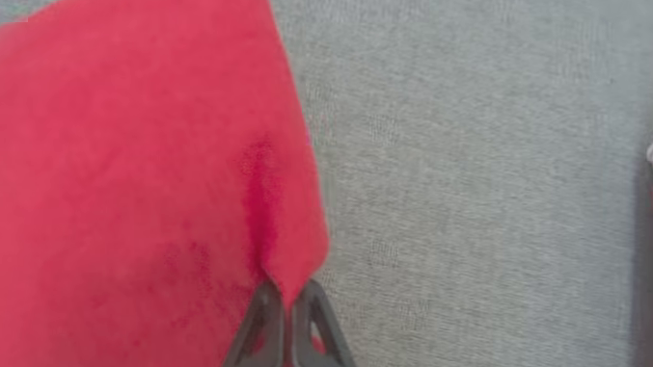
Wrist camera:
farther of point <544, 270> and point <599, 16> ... point <599, 16>
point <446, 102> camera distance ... 21.9cm
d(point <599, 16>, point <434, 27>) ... 9.4cm
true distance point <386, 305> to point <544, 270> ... 7.2cm
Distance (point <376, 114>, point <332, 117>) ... 1.9cm
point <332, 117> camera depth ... 20.5cm
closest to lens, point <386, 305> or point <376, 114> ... point <386, 305>
